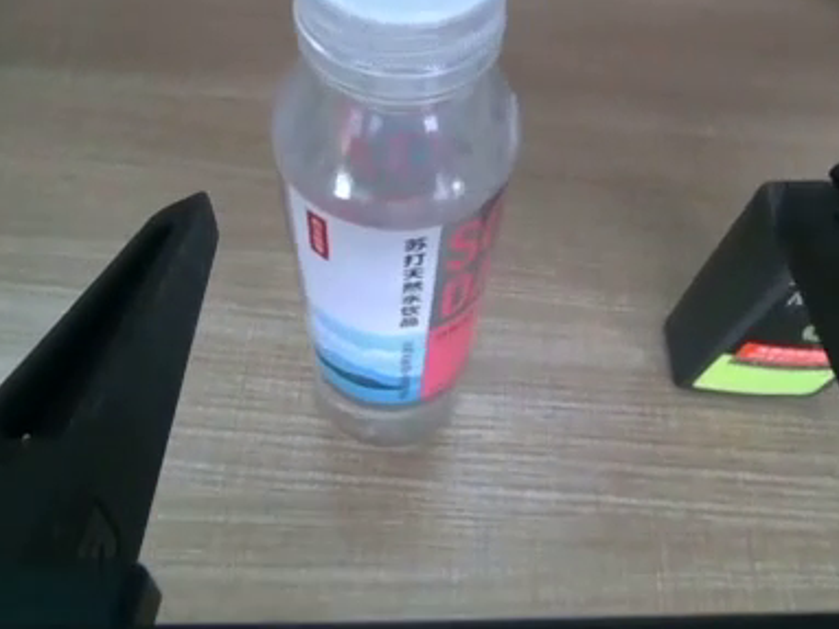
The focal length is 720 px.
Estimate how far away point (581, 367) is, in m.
0.311
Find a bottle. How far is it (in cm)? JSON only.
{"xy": [397, 119], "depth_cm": 14.4}
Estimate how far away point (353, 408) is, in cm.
25.2
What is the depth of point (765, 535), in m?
0.277
